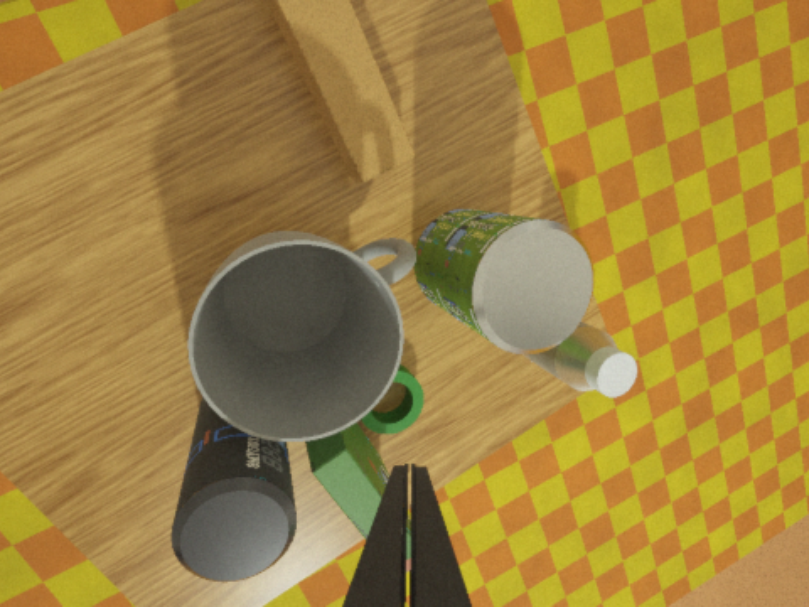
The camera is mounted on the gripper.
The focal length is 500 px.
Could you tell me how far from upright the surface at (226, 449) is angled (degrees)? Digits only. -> 0
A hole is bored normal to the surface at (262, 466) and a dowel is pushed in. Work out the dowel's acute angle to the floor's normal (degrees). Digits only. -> 90
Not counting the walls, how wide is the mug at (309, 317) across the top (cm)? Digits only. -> 9.3
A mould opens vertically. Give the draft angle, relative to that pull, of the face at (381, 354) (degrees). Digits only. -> 1
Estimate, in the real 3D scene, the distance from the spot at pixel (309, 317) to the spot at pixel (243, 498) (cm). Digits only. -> 14.2
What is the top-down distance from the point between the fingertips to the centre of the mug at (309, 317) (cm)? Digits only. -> 1.6
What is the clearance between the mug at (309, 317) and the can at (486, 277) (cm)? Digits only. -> 2.3
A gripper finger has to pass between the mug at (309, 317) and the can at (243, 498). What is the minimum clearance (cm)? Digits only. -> 1.1
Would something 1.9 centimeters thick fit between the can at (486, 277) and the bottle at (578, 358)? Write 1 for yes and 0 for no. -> 1
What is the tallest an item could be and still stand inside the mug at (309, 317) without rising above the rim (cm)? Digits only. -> 10.9
